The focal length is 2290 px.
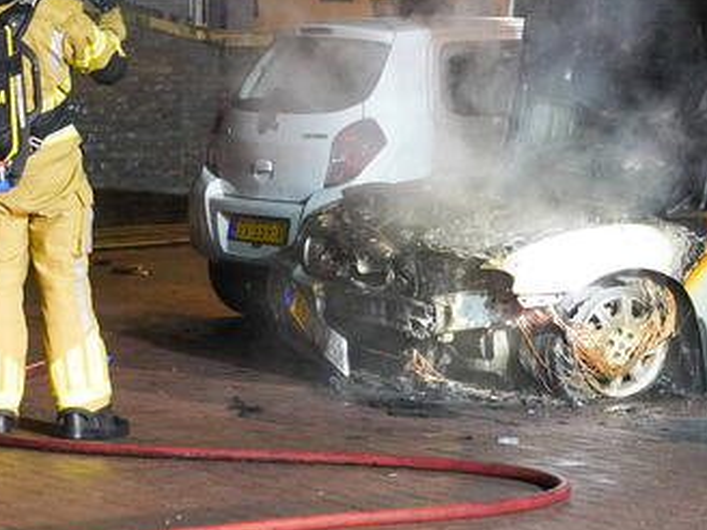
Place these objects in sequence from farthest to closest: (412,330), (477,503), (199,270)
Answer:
(199,270), (412,330), (477,503)

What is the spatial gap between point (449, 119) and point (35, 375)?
2515 millimetres

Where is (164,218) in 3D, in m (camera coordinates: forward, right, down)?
(18.83, -1.54, -0.38)

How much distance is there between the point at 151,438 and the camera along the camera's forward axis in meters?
9.02

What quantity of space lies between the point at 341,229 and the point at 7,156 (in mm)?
2103

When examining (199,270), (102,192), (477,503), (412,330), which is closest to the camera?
(477,503)

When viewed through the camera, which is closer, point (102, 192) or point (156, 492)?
point (156, 492)

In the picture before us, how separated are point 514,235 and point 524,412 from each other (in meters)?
0.75

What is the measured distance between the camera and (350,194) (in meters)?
10.5

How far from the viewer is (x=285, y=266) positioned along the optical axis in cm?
1045

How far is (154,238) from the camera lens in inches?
685

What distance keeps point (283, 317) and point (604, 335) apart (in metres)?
1.62

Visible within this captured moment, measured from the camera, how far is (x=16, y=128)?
847 centimetres

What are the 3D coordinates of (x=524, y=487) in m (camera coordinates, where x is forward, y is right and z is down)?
(7.96, 0.60, 0.78)

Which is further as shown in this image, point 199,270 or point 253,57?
point 253,57

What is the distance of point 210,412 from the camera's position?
9.72 metres

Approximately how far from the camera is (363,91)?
1149 centimetres

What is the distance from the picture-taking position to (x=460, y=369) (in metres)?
9.71

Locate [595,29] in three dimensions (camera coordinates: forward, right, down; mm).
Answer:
(10692, 1137, -1108)

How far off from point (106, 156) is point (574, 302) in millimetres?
9565

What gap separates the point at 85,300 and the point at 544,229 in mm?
1965

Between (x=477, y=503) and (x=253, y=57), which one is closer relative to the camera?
(x=477, y=503)

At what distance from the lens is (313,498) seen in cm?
780
